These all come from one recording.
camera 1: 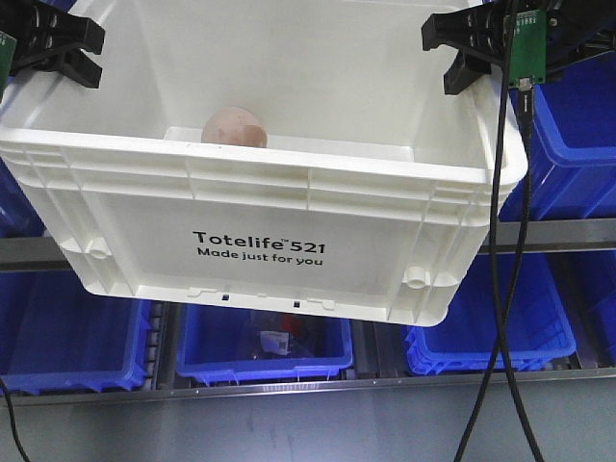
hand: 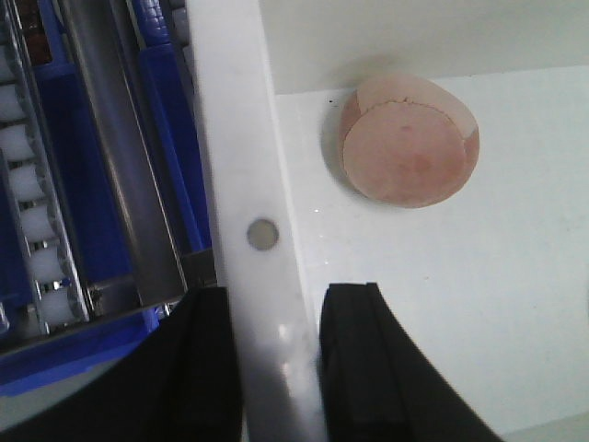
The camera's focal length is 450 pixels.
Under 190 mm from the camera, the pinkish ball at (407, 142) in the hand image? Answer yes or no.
no
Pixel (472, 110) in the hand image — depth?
about 343 mm
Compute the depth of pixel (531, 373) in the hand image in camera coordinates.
about 329 mm
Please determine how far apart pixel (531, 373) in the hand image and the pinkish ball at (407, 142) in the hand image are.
about 195 mm
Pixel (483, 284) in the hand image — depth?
about 330 mm
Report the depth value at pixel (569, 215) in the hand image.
about 346 mm
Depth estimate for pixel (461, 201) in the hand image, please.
about 340 mm
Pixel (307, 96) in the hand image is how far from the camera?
about 317 mm
